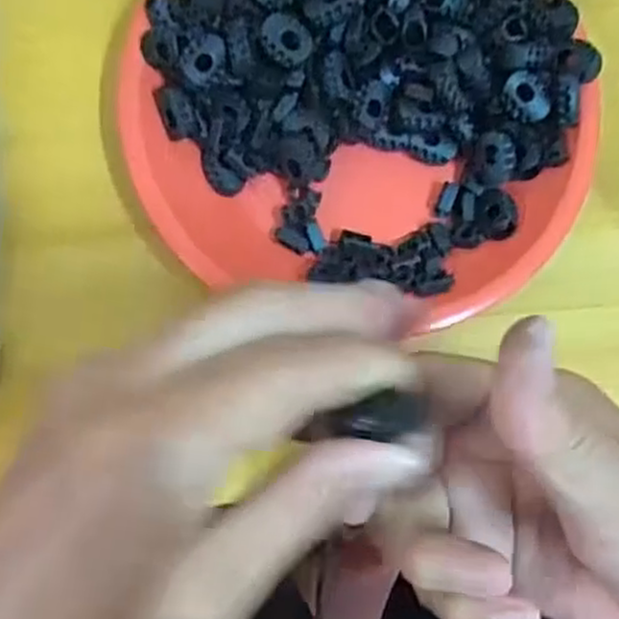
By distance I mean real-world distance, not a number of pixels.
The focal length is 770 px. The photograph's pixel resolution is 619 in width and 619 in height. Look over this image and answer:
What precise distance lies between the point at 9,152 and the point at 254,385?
22.5cm

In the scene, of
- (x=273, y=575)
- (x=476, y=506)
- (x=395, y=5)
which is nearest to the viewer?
(x=273, y=575)

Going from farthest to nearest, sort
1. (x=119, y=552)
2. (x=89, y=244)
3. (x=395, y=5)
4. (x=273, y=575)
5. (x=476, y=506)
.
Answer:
(x=89, y=244) → (x=395, y=5) → (x=476, y=506) → (x=273, y=575) → (x=119, y=552)

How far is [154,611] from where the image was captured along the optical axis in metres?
0.164

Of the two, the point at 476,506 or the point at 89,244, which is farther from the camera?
the point at 89,244

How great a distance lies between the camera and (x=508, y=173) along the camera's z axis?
33.3cm

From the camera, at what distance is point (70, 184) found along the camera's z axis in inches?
14.15

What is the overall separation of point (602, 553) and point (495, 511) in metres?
0.052

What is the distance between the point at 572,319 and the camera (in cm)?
35.6

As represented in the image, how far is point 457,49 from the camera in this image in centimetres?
33.3

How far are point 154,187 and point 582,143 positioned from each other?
17.9 cm

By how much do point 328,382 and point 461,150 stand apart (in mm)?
188

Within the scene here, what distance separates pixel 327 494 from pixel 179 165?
190 millimetres

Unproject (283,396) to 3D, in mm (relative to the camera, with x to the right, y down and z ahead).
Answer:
(-6, 20, 178)

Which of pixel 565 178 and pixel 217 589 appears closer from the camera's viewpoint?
pixel 217 589

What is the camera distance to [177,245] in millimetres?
312

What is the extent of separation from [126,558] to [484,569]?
106 mm

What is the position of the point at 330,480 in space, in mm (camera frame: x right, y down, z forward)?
(5, 42, 185)

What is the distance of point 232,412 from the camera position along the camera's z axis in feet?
0.562

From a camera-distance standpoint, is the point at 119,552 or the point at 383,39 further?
the point at 383,39

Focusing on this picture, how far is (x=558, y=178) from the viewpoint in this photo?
0.330 metres

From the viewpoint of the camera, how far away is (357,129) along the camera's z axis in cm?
33.7

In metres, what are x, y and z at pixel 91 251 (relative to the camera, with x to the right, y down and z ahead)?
(-0.101, -0.026, 0.361)
